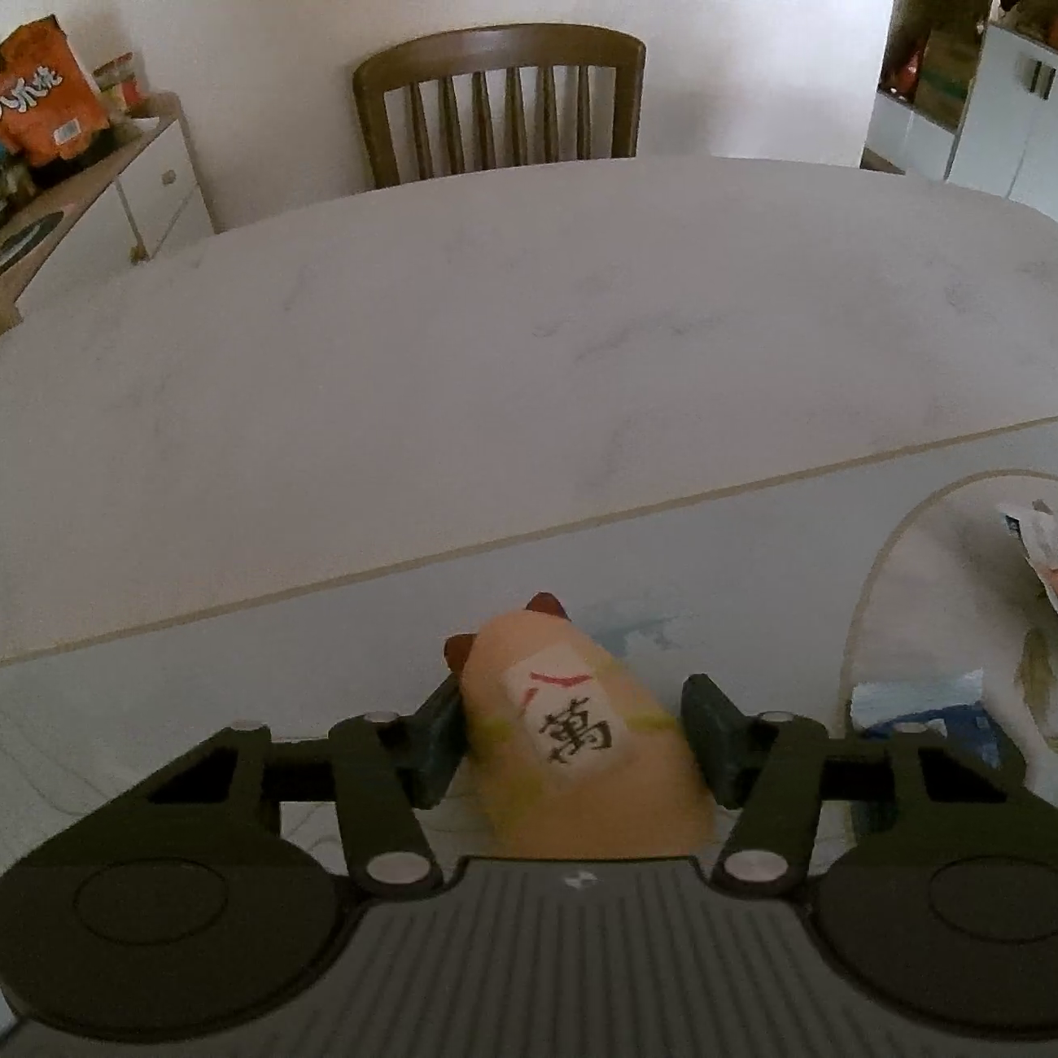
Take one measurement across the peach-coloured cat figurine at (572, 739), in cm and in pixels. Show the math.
Physical span: about 4.0 cm
Edges: (475, 775), (661, 707)
Span in the image = sqrt((661 - 475)^2 + (775 - 707)^2) = 198 px
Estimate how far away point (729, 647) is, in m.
0.177
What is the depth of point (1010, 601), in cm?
18.4
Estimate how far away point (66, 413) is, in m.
0.241
